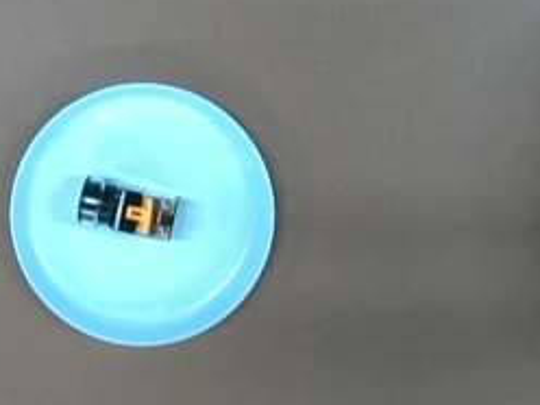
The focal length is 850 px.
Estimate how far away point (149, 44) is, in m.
0.604
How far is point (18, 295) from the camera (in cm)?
61.9
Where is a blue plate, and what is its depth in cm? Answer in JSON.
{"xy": [127, 290], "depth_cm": 61.4}
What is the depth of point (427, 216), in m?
0.609
